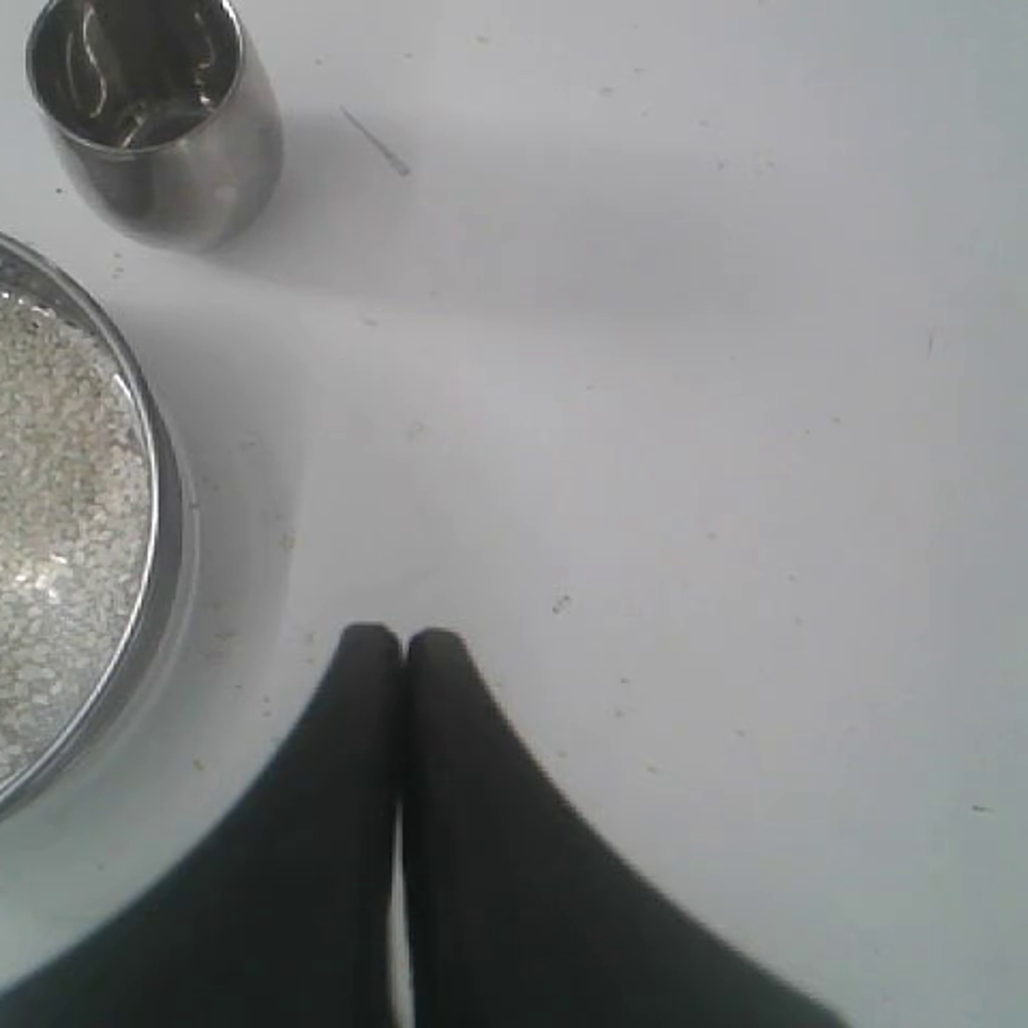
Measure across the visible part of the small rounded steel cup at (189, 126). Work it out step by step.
Actual size ≈ 8.7 cm
Edge pixels: (43, 126), (281, 126)
Size in the image = 281 − 43 = 238 px
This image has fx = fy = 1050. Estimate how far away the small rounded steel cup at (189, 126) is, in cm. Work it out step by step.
Depth = focal length × actual size / size in the image = 1050 × 8.7 / 238 = 38.4 cm
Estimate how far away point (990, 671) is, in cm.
35.6
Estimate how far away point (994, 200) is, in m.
0.407
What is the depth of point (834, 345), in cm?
39.4
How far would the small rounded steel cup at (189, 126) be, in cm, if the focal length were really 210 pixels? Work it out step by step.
Depth = focal length × actual size / size in the image = 210 × 8.7 / 238 = 7.7 cm
